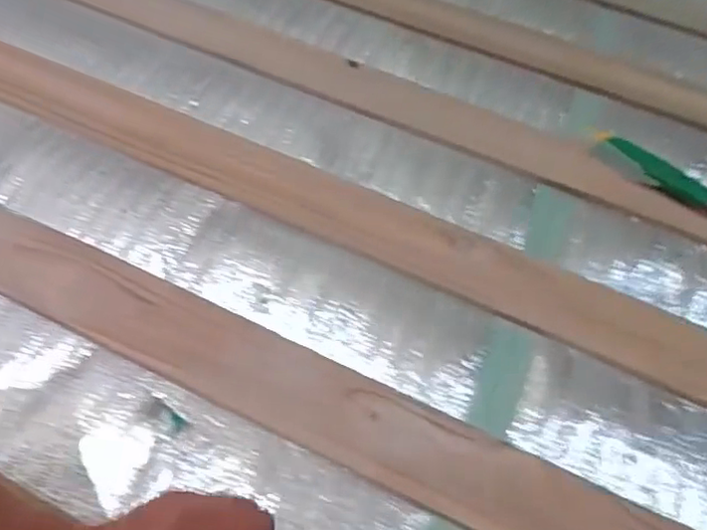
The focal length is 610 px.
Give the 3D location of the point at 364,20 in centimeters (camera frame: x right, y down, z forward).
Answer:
(1.3, -33.5, 83.9)

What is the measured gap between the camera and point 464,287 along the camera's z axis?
24.35 inches

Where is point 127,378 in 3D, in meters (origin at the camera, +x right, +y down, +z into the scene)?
(-0.199, 0.100, 0.524)

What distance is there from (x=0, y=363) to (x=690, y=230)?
0.697m

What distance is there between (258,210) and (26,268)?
9.38 inches

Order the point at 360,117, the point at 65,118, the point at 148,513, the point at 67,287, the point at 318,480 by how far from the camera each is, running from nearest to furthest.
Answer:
1. the point at 148,513
2. the point at 318,480
3. the point at 67,287
4. the point at 65,118
5. the point at 360,117

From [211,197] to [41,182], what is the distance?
18.0 cm

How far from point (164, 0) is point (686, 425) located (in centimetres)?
75.2

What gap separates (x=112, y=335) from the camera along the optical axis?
54.2 centimetres

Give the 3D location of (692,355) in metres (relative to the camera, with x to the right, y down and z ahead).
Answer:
(0.305, 0.082, 0.599)

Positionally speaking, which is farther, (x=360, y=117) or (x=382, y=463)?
(x=360, y=117)

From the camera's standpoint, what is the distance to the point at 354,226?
0.645m

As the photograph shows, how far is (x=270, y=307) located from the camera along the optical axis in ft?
1.921

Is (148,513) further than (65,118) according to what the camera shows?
No

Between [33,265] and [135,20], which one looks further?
[135,20]

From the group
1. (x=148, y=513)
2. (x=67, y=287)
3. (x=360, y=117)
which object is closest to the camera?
(x=148, y=513)

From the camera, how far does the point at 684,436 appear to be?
57.0cm

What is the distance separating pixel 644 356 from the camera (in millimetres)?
595

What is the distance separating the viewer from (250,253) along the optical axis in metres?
0.616

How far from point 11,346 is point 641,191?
0.661m

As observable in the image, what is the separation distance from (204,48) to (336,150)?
0.809ft

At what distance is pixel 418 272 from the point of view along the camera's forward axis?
0.625 meters

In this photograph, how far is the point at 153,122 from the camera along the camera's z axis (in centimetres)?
69.9
